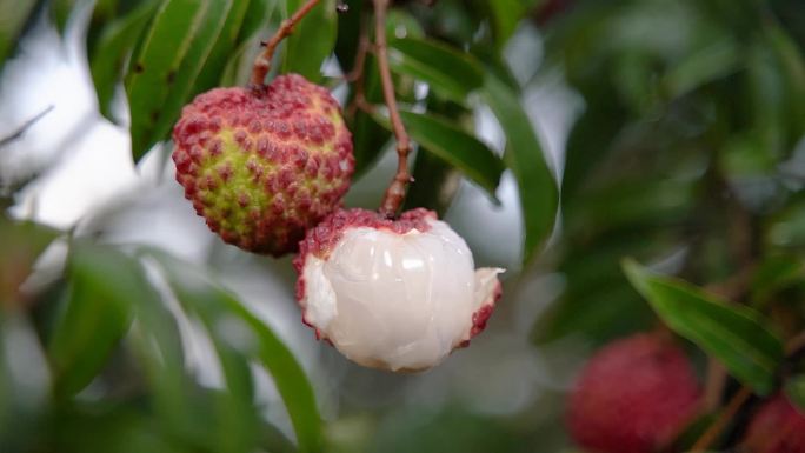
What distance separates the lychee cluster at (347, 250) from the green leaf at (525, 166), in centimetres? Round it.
I get 7cm.
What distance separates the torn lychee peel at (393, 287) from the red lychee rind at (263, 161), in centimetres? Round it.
I get 3cm.
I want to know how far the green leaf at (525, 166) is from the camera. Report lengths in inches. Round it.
Roughly 15in from the viewpoint.
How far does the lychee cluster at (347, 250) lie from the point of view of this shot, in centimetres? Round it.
I'd say 32cm.
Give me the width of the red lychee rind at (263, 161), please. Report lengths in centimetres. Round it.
Around 3cm across.
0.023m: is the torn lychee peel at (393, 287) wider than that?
yes
